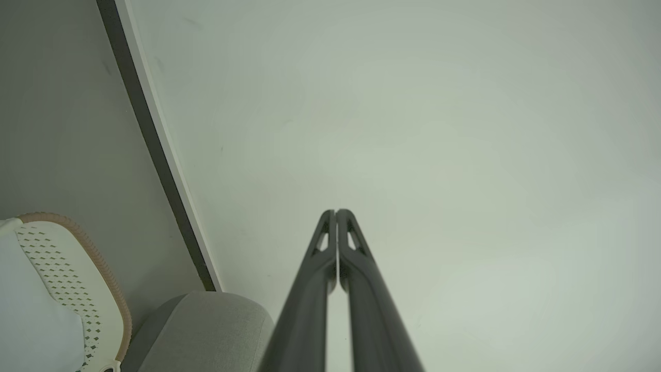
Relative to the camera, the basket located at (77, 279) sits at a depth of 38.0 centimetres.
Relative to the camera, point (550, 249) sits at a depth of 80.4 centimetres.
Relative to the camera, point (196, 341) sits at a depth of 54.8 centimetres.
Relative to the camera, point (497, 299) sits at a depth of 94.8 centimetres.
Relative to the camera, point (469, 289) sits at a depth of 92.0 centimetres.
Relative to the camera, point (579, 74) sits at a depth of 53.7 centimetres.
